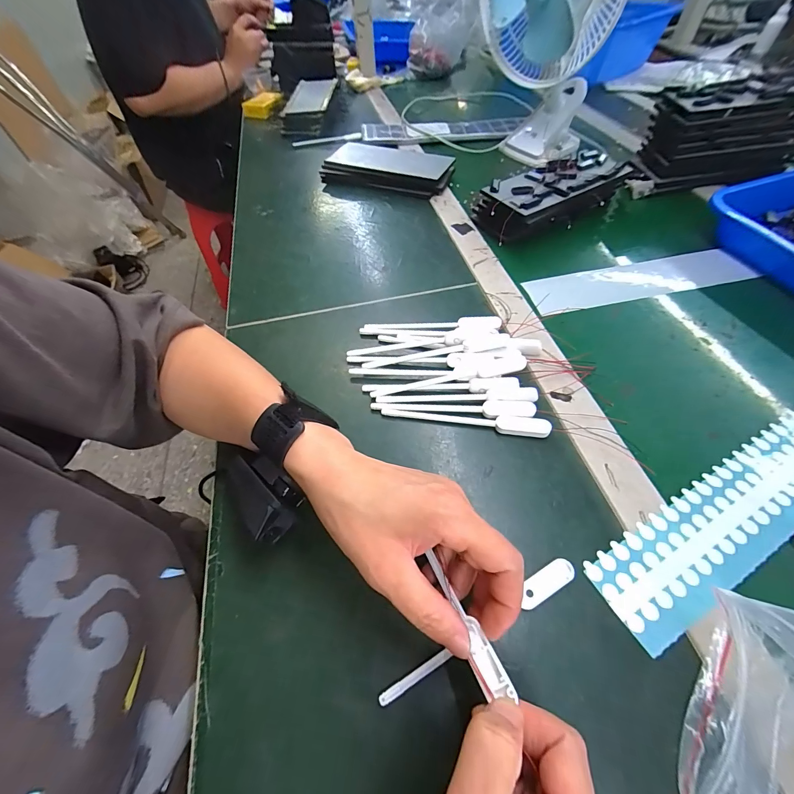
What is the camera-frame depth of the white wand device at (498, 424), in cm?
30.7
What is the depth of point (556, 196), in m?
0.453
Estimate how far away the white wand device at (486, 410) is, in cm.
31.2
